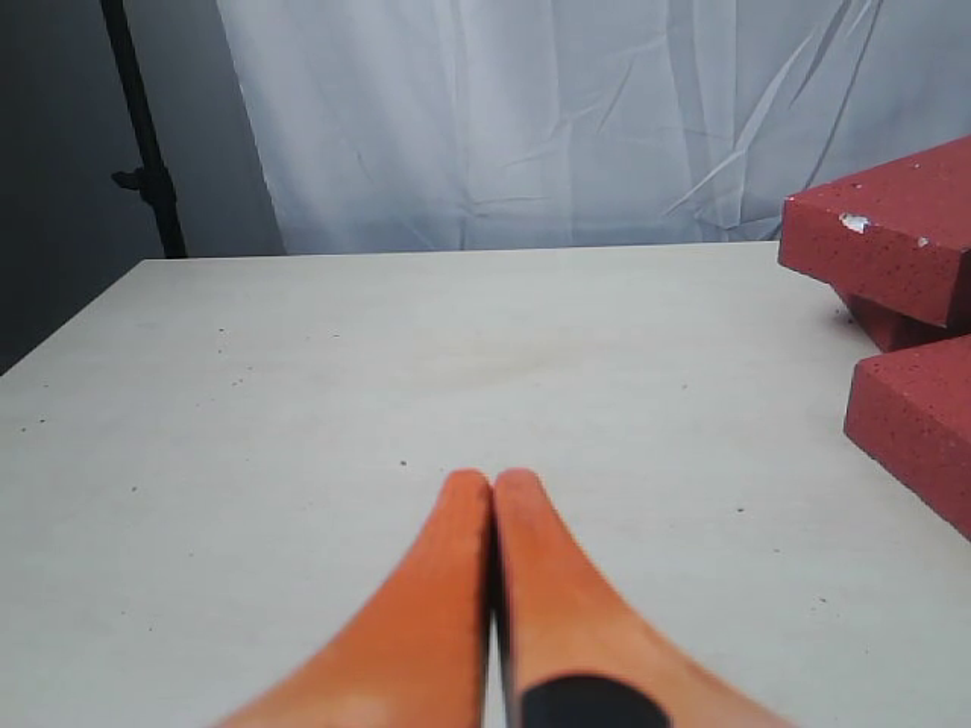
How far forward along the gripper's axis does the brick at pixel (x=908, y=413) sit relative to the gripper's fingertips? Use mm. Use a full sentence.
The axial distance from the jaws to the brick at pixel (x=908, y=413) is 232 mm.
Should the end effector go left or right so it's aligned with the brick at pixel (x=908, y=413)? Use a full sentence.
The lateral correction needed for the brick at pixel (x=908, y=413) is to the right.
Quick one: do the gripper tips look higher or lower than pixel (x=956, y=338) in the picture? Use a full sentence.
The gripper tips are lower in the picture.
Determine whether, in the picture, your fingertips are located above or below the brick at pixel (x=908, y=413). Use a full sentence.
In the picture, the fingertips are below the brick at pixel (x=908, y=413).
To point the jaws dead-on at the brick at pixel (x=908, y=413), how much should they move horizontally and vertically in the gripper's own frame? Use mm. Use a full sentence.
It's 207 mm right and 97 mm down in the gripper's frame.
